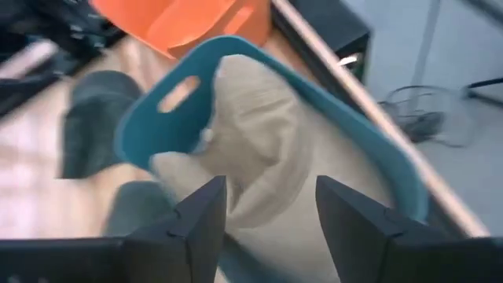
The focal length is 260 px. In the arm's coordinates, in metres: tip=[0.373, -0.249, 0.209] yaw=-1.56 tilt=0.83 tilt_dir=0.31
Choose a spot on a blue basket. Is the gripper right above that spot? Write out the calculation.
Blue basket: pixel (154, 132)
Going straight down, the gripper lands at: (309, 223)
Offset right in the image ≈ -0.178 m
Offset up in the image ≈ 0.114 m
Image right, in the arm's axes = (cos(yaw), sin(yaw)) = (cos(-1.56), sin(-1.56)) = (0.011, -1.000)
Image up, in the arm's axes = (-sin(yaw), cos(yaw)) = (1.000, 0.011)
Move = offset right × image right + offset up × image up = -0.178 × (0.011, -1.000) + 0.114 × (1.000, 0.011) = (0.112, 0.179) m
Target = tip + move = (0.373, -0.249) + (0.112, 0.179) = (0.485, -0.070) m
Length of the move = √(0.112² + 0.179²) = 0.211 m
Lined up (within 0.02 m)? 0.211 ≥ 0.02, so no
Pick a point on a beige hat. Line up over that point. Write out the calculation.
Beige hat: pixel (271, 145)
Going straight down, the gripper lands at: (309, 223)
Offset right in the image ≈ -0.023 m
Offset up in the image ≈ 0.063 m
Image right, in the arm's axes = (cos(yaw), sin(yaw)) = (cos(-1.56), sin(-1.56)) = (0.011, -1.000)
Image up, in the arm's axes = (-sin(yaw), cos(yaw)) = (1.000, 0.011)
Move = offset right × image right + offset up × image up = -0.023 × (0.011, -1.000) + 0.063 × (1.000, 0.011) = (0.063, 0.024) m
Target = tip + move = (0.373, -0.249) + (0.063, 0.024) = (0.436, -0.225) m
Length of the move = √(0.063² + 0.024²) = 0.067 m
Lined up already (within 0.02 m)? 0.067 ≥ 0.02, so no
